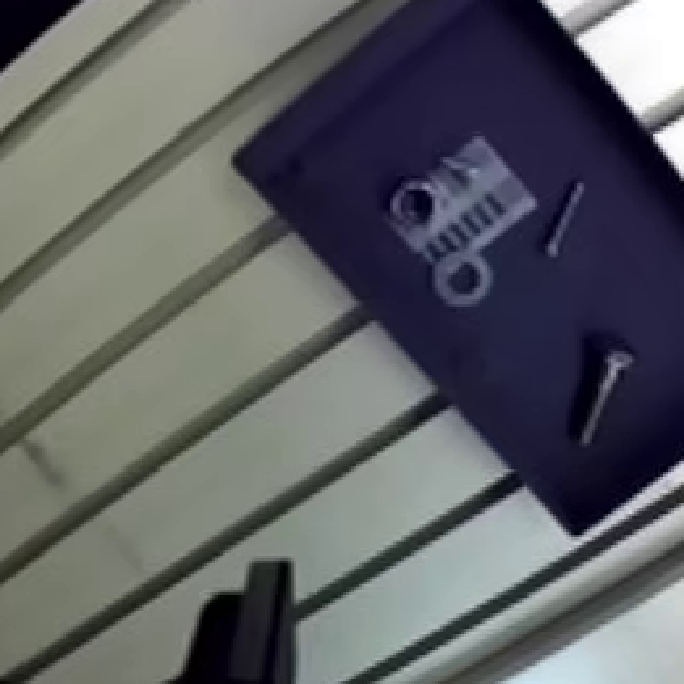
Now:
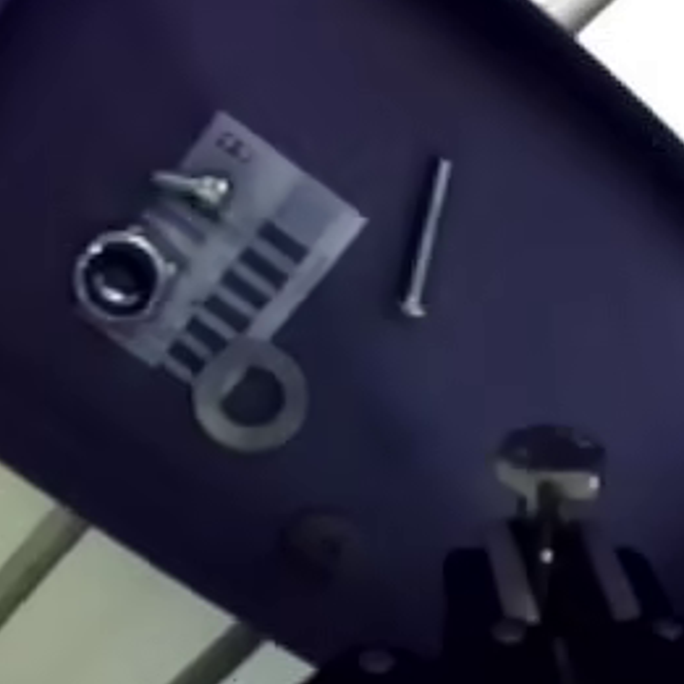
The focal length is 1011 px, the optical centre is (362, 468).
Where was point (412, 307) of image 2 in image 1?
[552, 251]
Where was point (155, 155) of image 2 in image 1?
[442, 149]
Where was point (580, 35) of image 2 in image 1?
[654, 135]
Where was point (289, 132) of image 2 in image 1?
[509, 152]
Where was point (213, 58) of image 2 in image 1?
[480, 108]
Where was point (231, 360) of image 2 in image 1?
[457, 257]
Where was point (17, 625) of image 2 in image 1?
[294, 381]
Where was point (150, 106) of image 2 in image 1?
[445, 124]
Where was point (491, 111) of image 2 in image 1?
[608, 163]
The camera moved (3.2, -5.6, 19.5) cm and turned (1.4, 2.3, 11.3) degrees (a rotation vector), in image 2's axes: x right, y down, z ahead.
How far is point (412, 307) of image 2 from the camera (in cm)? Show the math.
Match in image 1: (552, 251)
Lens distortion: too large to triangulate
Depth ≈ 19.7 cm
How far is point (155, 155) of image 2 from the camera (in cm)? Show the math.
Match in image 1: (442, 149)
Lens distortion: too large to triangulate
Depth ≈ 18.6 cm
